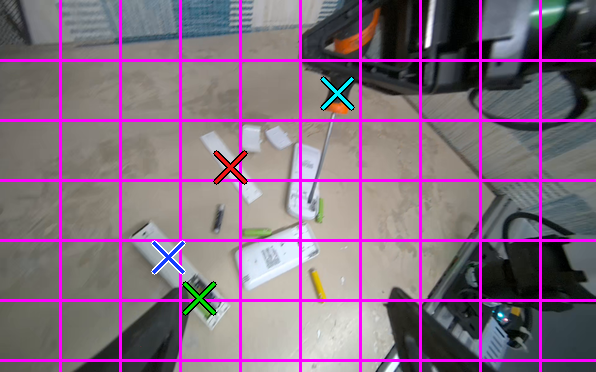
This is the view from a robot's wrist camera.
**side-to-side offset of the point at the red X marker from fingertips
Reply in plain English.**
I'd say 9.4 cm to the left.

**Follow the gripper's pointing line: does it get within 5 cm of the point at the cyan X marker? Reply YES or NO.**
NO

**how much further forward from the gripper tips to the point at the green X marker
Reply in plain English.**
Roughly 10.8 cm.

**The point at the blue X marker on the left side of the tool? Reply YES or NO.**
YES

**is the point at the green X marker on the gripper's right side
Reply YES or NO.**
NO

